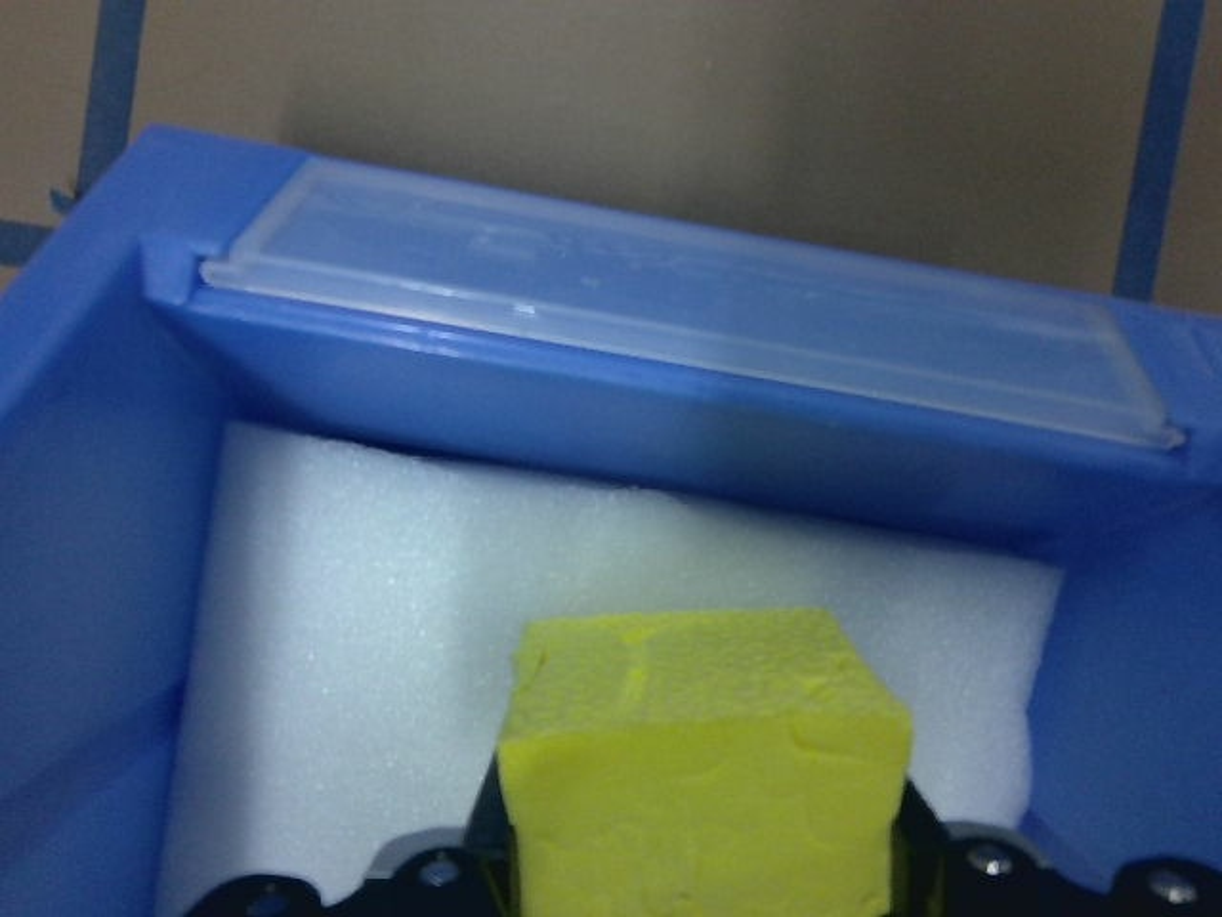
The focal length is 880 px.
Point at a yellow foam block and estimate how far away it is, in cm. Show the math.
Pixel: (707, 763)
Edges: (499, 763), (905, 763)
Size in pixels = 905 − 499 = 406 px
Physical size ≈ 5.6 cm
Distance from the camera = focal length × physical size ÷ size in pixels = 880 × 5.6 ÷ 406 = 12.1 cm
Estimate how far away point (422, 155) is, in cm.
20.4
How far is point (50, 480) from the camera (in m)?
0.124
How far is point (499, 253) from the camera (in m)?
0.149
